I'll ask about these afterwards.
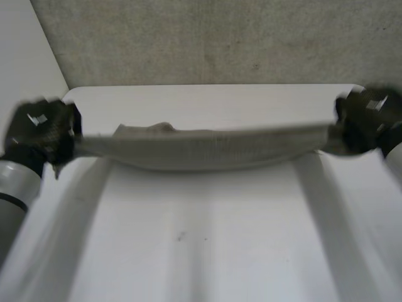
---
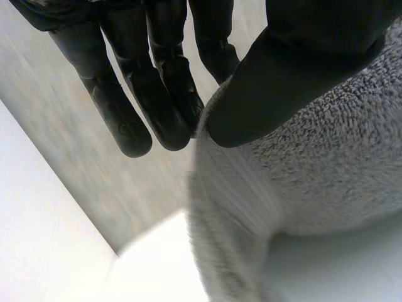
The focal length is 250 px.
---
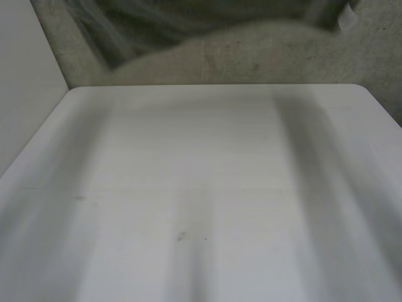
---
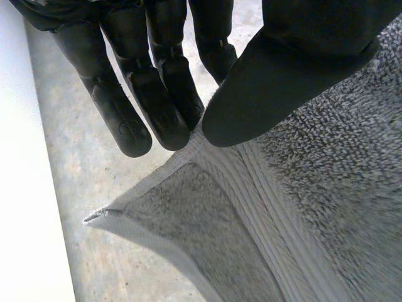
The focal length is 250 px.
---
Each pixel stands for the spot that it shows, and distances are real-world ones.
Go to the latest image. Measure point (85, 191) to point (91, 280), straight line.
0.207 meters.
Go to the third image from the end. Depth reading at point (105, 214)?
0.701 meters.
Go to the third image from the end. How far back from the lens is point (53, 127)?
0.655 meters.
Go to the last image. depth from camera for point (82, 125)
0.693 meters.
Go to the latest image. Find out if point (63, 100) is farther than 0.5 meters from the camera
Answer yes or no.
Yes.
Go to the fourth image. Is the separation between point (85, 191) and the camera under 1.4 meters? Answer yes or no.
Yes.
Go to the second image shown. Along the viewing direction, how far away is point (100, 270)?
0.579 meters.
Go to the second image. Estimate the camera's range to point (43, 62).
0.632 meters.
